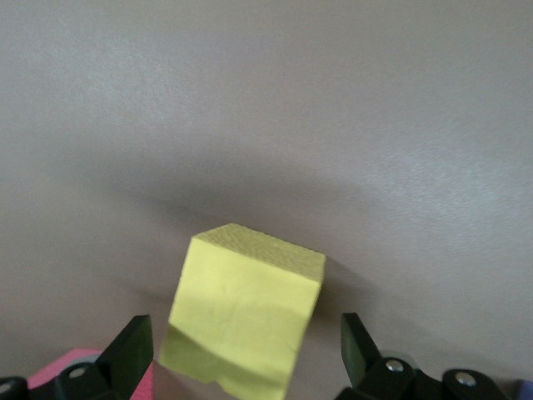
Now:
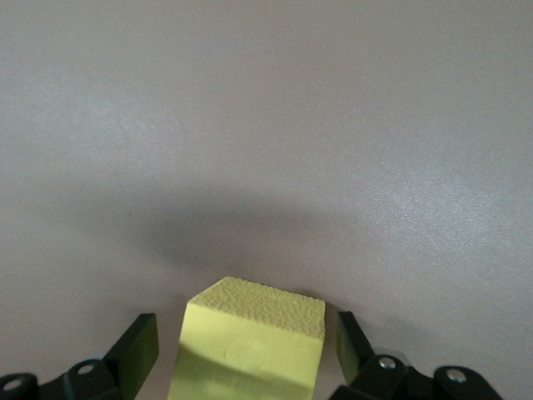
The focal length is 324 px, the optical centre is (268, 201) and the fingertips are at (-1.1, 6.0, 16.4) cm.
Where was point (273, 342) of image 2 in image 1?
[271, 281]
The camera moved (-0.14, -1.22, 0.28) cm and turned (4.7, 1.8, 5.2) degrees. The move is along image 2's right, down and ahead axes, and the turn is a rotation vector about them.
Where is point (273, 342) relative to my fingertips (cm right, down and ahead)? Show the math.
Match in image 1: (271, 281)
Lens distortion: small
With the camera's turn undone = (271, 281) rotated by (-4.7, -1.8, -5.2) degrees = (269, 310)
Disparity in y = 310 - 342 = -32 px
Pixels from centre = 310 - 201 = 109 px
Depth = (focal length · move down - pixels from centre · move ahead) / disparity = (324 · (-1.22) - 109 · 0.28) / (-32) = (-395.28 - 30.52) / (-32) = -425.8 / (-32) = 13.3 cm
Right of the camera = (x - centre x) · depth / focal length = (273 - 268) · 13.3 / 324 = 0.2 cm
Down from the camera = (y - centre y) · depth / focal length = (342 - 201) · 13.3 / 324 = 5.8 cm
Offset = (right, down, depth) - fingertips = (0.2, 5.8, 13.3) - (-1.1, 6.0, 16.4) = (1.3, -0.2, -3.1) cm
Between the fingers? maybe
